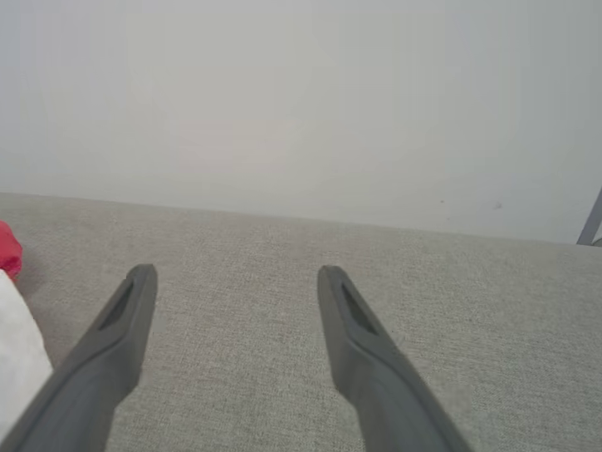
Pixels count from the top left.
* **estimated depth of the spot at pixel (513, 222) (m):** 0.541
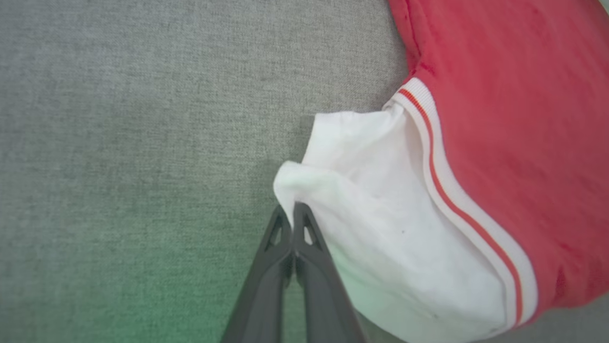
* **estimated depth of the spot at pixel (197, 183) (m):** 0.107
